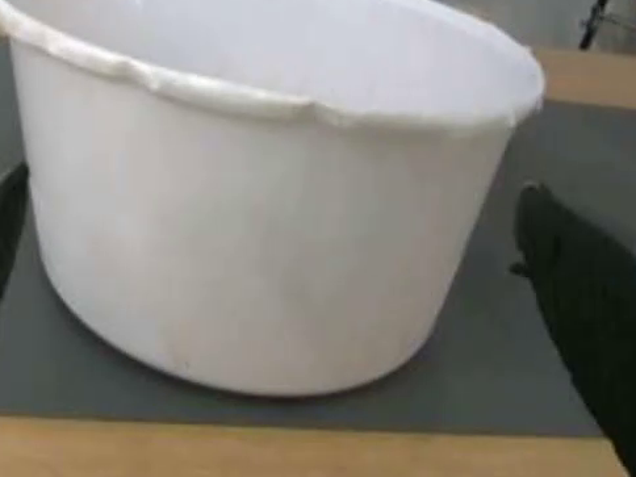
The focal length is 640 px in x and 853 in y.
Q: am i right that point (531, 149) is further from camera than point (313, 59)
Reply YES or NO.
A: YES.
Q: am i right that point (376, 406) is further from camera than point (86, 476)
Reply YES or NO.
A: YES.
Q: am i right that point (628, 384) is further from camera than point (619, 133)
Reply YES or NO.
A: NO.
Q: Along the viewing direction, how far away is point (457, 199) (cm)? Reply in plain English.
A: The camera is 22.8 cm from point (457, 199).
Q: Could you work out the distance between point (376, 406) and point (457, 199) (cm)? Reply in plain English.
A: About 6.7 cm.
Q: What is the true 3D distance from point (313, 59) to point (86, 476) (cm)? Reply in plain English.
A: About 22.3 cm apart.
